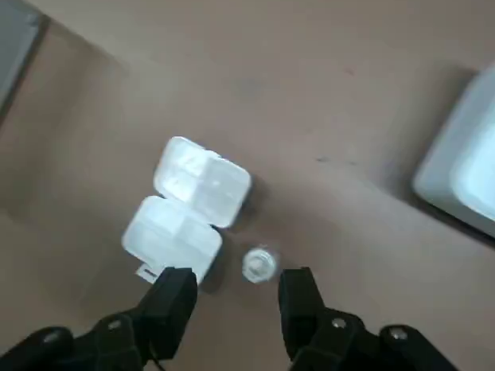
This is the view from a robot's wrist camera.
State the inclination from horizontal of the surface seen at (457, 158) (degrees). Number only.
89

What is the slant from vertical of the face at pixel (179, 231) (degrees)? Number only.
86

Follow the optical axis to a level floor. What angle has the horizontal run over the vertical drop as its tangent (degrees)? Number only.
14

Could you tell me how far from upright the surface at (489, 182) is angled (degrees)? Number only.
85

